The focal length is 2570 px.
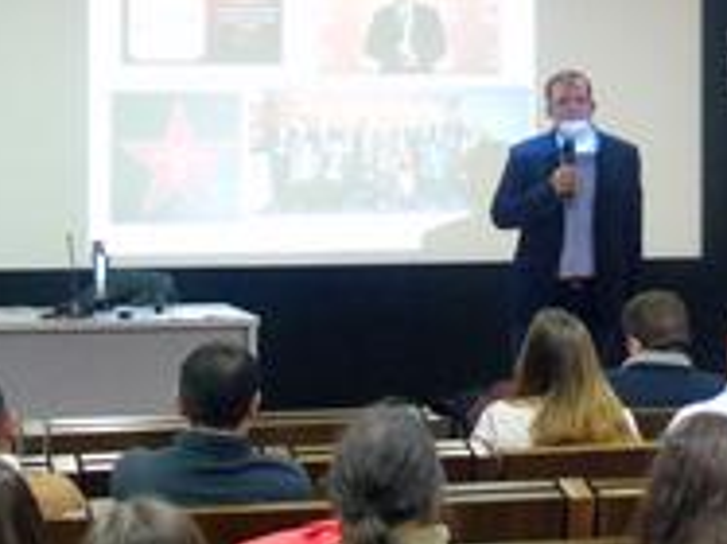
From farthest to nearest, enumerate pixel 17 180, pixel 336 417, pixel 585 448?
pixel 17 180
pixel 336 417
pixel 585 448

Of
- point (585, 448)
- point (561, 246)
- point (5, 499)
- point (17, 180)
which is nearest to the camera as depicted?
point (5, 499)

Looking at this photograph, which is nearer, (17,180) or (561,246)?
(561,246)

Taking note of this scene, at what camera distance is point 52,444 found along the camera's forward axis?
6.87 meters

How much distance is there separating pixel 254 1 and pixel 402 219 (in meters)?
1.17

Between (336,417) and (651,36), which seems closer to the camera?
(336,417)

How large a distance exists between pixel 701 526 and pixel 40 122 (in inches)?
305

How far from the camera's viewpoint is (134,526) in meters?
3.02

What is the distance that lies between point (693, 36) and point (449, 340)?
184 centimetres

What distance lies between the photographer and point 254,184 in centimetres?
1159

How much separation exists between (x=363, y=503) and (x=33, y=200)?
7.71 metres

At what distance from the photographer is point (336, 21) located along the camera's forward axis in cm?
1155

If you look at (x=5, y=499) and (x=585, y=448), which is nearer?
(x=5, y=499)

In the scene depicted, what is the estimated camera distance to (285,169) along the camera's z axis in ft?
38.0

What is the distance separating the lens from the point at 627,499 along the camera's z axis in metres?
5.24

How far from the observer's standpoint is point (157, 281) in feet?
35.2

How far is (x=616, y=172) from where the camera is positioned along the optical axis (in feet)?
31.7

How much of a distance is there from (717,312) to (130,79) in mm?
3087

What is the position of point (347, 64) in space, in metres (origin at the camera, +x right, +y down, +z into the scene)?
(-0.06, -0.92, 11.57)

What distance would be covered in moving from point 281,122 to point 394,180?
0.57m

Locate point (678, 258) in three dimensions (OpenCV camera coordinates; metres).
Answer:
(1.50, -0.07, 12.26)

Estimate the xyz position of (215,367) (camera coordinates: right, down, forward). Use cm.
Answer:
(-29, 19, 517)

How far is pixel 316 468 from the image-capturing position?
6.47 m
